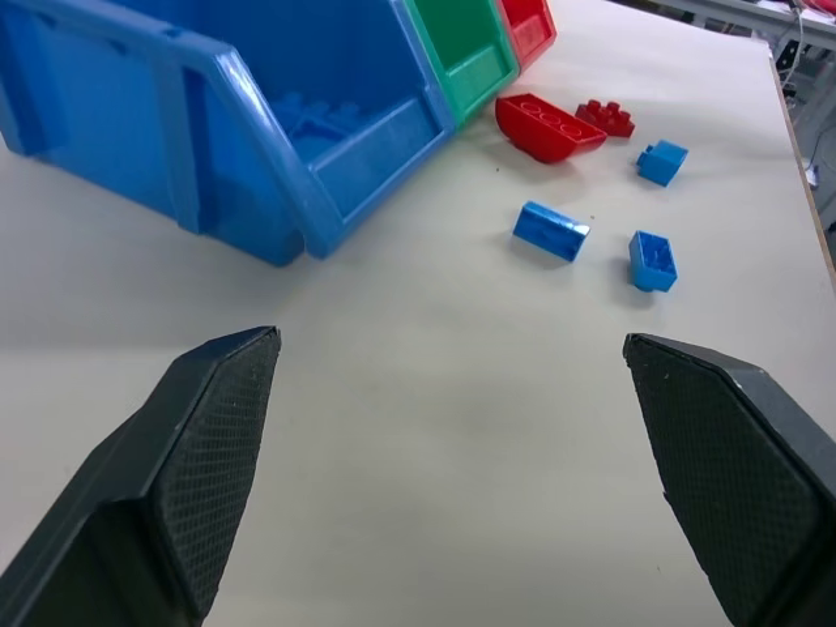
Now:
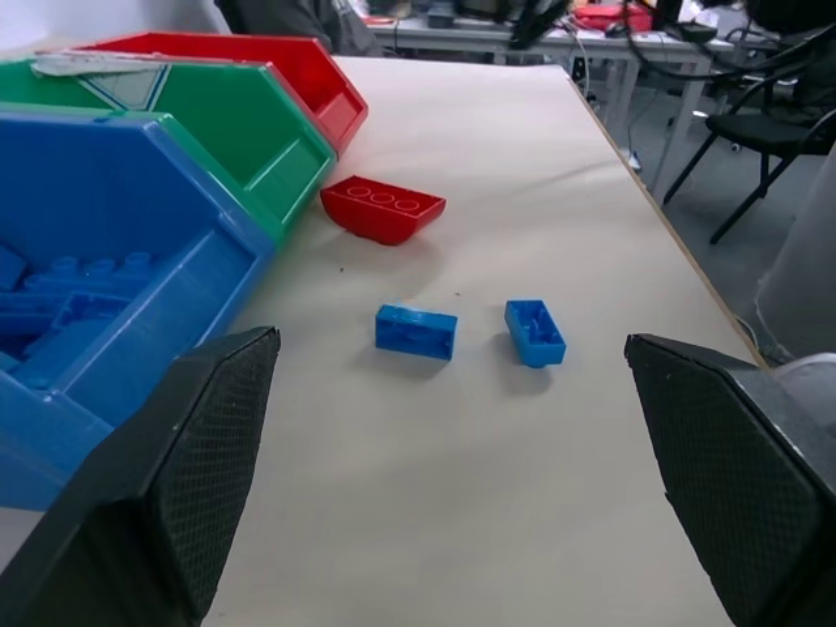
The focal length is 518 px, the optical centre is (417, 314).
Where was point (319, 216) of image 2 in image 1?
[488, 121]
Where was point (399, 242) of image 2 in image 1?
[552, 161]
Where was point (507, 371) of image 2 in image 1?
[616, 286]
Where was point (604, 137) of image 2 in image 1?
[784, 125]
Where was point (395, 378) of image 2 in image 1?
[522, 261]
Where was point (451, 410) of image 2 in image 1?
[561, 297]
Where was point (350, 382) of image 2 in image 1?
[486, 252]
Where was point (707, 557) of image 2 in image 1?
on the gripper
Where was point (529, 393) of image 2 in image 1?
[631, 307]
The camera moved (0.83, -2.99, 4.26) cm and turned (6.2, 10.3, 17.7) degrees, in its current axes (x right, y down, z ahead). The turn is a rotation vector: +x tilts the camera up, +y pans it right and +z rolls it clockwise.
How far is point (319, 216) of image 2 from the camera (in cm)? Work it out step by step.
In image 1: (488, 121)
Lens distortion: small
With the camera's turn undone = (488, 121) rotated by (-6.2, -10.3, -17.7) degrees = (343, 184)
Shift in y = 184 − 216 = -32 px
Pixels from centre = 184 − 314 = -130 px
Depth = (focal length × move down − pixels from centre × move ahead) / shift = (518 × (-2.99) − (-130) × 4.26) / (-32) = (-1548.82 − (-553.8)) / (-32) = -995.02 / (-32) = 31.1 cm
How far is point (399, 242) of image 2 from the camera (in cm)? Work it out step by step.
In image 1: (552, 161)
Lens distortion: small
With the camera's turn undone = (552, 161) rotated by (-6.2, -10.3, -17.7) degrees = (414, 204)
Shift in y = 204 − 242 = -38 px
Pixels from centre = 204 − 314 = -110 px
Depth = (focal length × move down − pixels from centre × move ahead) / shift = (518 × (-2.99) − (-110) × 4.26) / (-38) = (-1548.82 − (-468.6)) / (-38) = -1080.22 / (-38) = 28.4 cm
